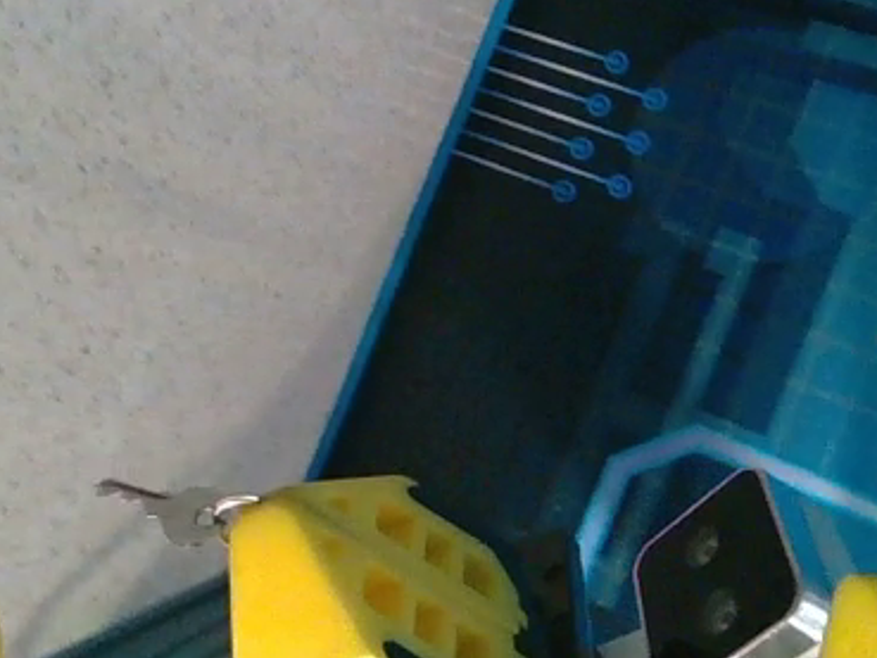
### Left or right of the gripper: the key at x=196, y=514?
left

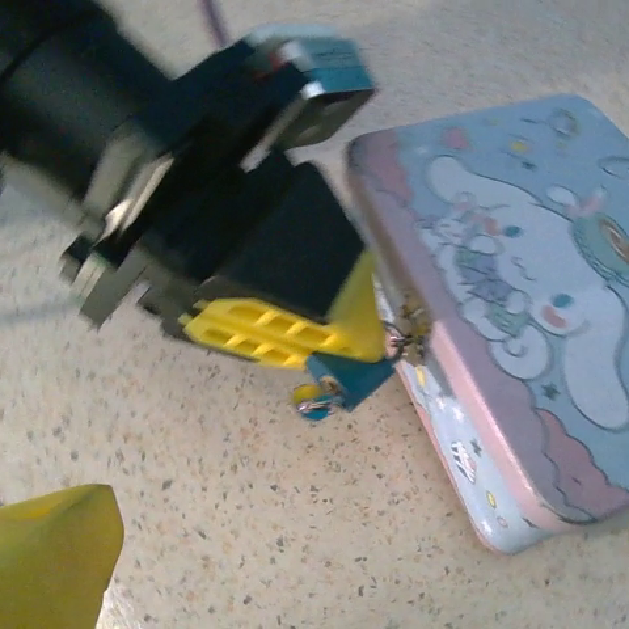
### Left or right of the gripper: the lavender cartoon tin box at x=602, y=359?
right

